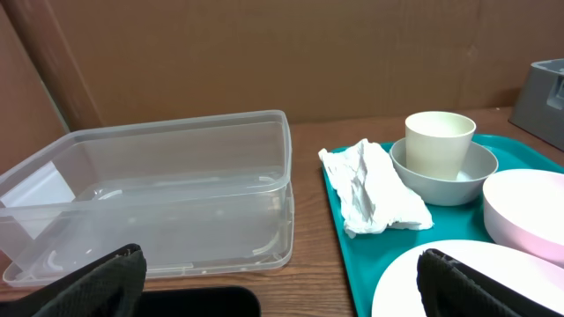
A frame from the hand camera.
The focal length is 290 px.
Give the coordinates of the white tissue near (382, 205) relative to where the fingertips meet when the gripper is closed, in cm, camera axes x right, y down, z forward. (10.3, 1.4, 19.6)
